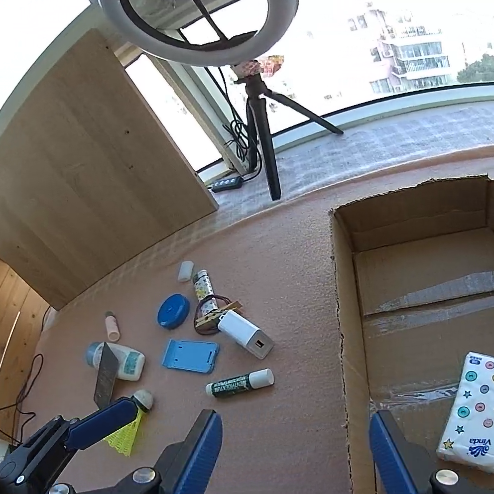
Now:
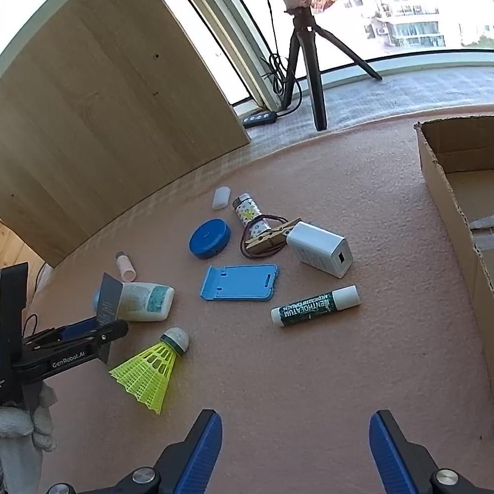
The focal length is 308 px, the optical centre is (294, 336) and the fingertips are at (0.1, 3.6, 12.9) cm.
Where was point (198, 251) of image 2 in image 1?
[163, 323]
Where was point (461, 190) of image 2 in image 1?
[379, 269]
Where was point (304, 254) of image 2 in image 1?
[233, 339]
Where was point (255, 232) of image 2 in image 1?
[204, 311]
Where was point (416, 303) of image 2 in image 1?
[317, 385]
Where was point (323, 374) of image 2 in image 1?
[239, 440]
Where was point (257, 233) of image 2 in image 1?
[205, 312]
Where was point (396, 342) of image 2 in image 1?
[295, 419]
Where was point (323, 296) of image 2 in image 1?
[242, 377]
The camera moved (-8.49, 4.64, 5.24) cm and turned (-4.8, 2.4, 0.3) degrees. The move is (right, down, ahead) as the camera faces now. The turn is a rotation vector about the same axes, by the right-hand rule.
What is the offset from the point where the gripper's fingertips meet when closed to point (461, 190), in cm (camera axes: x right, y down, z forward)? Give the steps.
In image 1: (379, 269)
Lens distortion: too large to triangulate
Depth by eye ≈ 23.6 cm
Right of the camera ≈ 15.8 cm
Down from the camera ≈ -13.7 cm
From the fingertips = (right, down, depth) - fingertips = (15.8, -13.7, 23.6) - (0.1, 3.6, 12.9) = (15.7, -17.3, 10.7) cm
Would the fingertips close on that exact spot? no
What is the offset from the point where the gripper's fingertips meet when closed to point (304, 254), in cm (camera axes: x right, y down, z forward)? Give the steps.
In image 1: (233, 339)
Lens distortion: small
Without the rotation = (233, 339) rotated by (4.8, -2.4, -0.3) degrees = (219, 313)
Parallax in x = 219 - 304 = -85 px
Pixels from centre = 219 - 294 = -75 px
Depth = (focal length × move right - pixels from centre × move ahead) / parallax = (308 × (-8.49) - (-75) × 5.24) / (-85) = (-2614.92 - (-393)) / (-85) = -2221.92 / (-85) = 26.1 cm
Right of the camera ≈ 0.9 cm
Down from the camera ≈ -7.1 cm
From the fingertips = (right, down, depth) - fingertips = (0.9, -7.1, 26.1) - (0.1, 3.6, 12.9) = (0.8, -10.7, 13.2) cm
Would the fingertips close on that exact spot? no
